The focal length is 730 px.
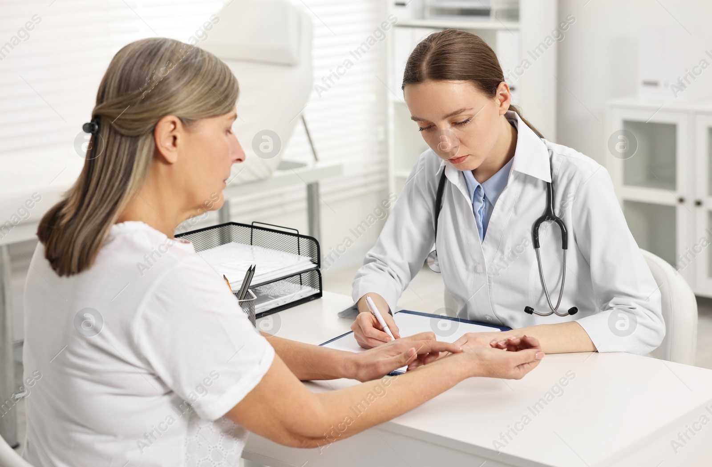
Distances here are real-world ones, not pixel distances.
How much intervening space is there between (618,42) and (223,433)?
333 cm

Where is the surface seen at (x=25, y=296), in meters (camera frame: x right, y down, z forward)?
(-0.48, 0.09, 1.07)

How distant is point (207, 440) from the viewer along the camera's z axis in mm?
1044

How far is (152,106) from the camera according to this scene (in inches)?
37.8

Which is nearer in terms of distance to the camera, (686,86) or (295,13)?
(295,13)

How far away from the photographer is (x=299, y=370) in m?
1.30

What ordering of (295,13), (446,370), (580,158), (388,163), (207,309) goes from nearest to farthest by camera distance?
(207,309) < (446,370) < (580,158) < (295,13) < (388,163)

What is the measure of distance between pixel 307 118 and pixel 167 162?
3045 millimetres

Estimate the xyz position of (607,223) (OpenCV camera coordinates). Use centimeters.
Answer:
(50, -2, 145)

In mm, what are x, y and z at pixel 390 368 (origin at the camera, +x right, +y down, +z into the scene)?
(58, 226, 1226)

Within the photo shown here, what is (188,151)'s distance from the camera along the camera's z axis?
1.01 m

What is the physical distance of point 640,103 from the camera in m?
3.44

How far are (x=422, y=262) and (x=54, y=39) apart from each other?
2.00 metres

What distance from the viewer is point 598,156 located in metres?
3.87

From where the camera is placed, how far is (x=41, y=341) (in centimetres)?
101

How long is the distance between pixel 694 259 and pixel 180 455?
2897 mm

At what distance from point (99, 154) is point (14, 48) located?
221 centimetres

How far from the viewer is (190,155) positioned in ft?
3.31

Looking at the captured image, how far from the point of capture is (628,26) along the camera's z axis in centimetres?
367

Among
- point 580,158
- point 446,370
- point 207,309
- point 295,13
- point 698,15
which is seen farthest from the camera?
point 698,15

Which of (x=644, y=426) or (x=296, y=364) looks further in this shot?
(x=296, y=364)

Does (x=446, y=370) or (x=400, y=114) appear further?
(x=400, y=114)

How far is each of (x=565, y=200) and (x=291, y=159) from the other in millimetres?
2615
